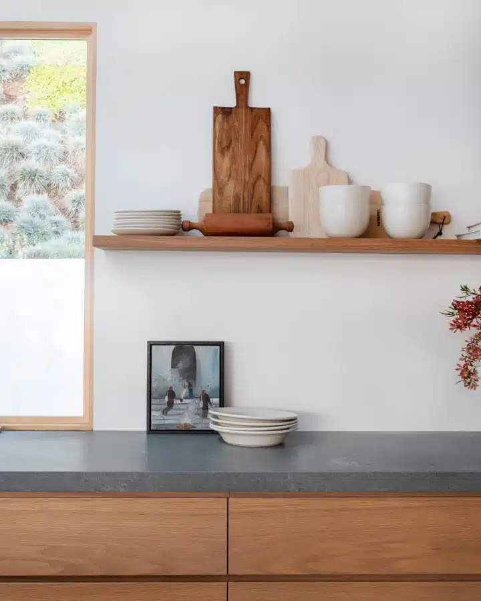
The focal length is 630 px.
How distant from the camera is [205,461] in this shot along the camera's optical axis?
171 cm

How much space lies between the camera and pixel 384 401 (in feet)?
7.13

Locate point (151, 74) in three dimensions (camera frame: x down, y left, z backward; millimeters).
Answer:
(-782, 306, -2170)

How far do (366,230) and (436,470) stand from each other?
32.4 inches

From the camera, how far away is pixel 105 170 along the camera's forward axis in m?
2.16

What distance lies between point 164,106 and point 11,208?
2.12 feet

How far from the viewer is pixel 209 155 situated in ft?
7.13

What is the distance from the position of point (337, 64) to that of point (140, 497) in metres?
1.57

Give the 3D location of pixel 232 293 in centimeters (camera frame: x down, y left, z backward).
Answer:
(-2, 3, -217)

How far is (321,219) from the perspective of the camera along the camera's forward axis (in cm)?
205

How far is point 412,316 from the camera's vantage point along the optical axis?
2.19 metres

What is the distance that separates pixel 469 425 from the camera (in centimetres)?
218

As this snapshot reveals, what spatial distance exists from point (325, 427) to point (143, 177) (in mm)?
1070

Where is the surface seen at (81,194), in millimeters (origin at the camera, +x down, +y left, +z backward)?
(-372, 557, -2203)

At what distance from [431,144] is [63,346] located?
57.9 inches

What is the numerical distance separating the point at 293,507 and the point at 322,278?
85 centimetres

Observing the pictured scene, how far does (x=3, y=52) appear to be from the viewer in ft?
7.24

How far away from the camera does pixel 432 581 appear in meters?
1.61
